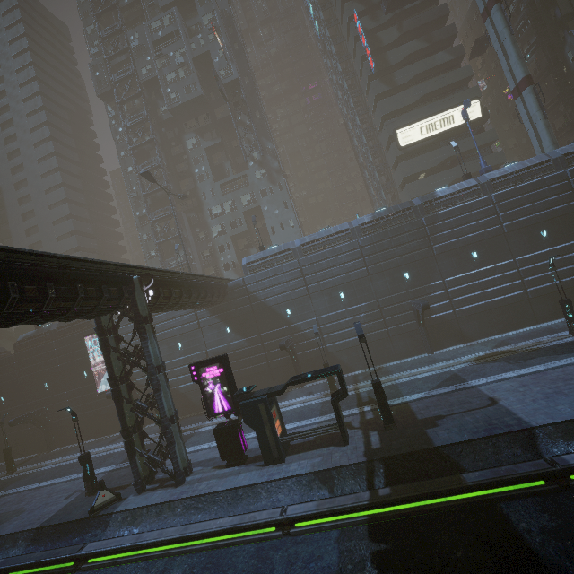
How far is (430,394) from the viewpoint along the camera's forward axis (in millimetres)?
17500

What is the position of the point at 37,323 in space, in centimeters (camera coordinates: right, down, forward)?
(-1135, 165, 1305)

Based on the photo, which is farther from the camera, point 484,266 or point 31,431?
point 31,431

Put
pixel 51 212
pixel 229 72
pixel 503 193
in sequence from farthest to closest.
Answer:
1. pixel 51 212
2. pixel 229 72
3. pixel 503 193

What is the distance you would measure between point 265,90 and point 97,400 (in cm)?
7390

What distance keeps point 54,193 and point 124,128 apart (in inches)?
678

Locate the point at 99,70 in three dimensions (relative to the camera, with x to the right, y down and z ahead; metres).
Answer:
(-31.57, -36.39, 48.22)

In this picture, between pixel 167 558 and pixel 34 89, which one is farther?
pixel 34 89

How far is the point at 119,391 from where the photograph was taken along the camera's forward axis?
55.0 ft

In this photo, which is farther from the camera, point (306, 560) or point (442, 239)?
point (442, 239)

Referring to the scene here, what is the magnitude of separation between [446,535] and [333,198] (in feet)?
212

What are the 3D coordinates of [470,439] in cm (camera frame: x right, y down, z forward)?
(773, 641, 1210)

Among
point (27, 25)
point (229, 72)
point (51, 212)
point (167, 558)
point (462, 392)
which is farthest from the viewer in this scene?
point (27, 25)

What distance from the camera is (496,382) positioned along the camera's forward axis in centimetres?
1642

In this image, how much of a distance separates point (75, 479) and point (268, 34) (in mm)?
91637

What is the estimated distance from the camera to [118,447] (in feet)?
85.3

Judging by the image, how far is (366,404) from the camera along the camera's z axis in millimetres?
18812

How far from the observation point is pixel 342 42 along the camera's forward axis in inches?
1818

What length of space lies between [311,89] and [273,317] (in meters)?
62.9

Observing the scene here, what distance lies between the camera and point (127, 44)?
45.8 m

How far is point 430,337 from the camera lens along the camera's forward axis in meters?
26.2

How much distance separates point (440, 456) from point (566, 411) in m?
5.54

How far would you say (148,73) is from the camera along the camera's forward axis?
4478 centimetres
